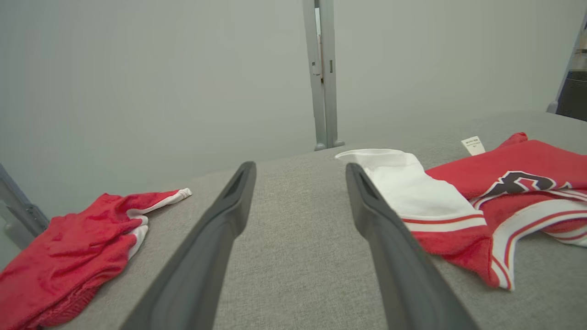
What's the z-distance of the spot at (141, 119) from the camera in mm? Approx. 632 mm
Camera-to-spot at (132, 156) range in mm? Approx. 673 mm
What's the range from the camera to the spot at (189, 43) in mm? Approx. 573 mm
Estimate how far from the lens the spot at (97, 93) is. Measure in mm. Approx. 581 mm
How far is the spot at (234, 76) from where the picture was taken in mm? Approx. 628 mm
